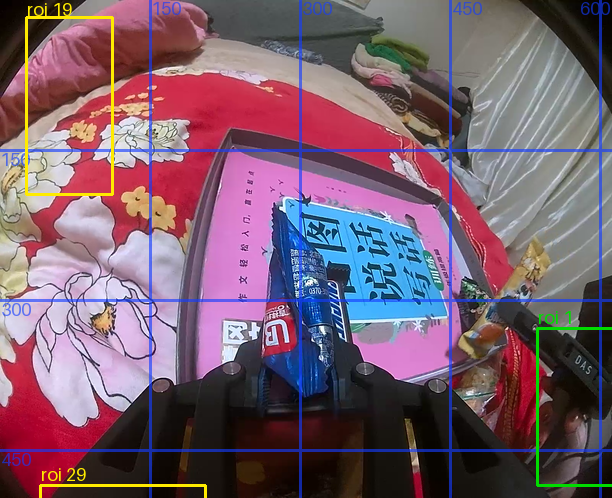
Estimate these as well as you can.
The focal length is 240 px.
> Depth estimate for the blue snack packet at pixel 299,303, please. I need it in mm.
77 mm
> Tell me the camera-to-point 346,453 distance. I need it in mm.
95 mm
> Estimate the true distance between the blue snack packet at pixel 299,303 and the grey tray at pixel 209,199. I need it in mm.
113 mm
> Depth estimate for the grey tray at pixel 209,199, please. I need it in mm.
152 mm
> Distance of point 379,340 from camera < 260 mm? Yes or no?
Yes
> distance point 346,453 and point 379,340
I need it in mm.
85 mm
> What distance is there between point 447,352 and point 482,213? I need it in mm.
1405 mm
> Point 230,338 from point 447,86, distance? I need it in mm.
2033 mm
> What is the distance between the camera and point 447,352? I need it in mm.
176 mm
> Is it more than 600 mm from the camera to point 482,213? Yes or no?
Yes
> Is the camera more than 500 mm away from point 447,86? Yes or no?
Yes
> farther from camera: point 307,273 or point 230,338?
Point 230,338
